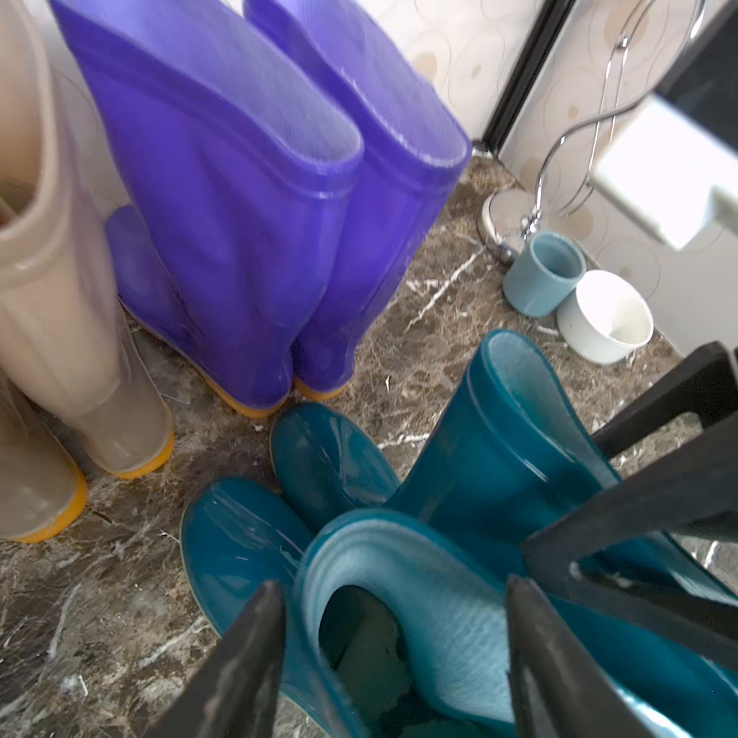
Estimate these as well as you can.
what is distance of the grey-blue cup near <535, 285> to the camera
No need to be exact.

50 cm

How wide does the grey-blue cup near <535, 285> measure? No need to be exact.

7 cm

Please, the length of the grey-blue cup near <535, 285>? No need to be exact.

10 cm

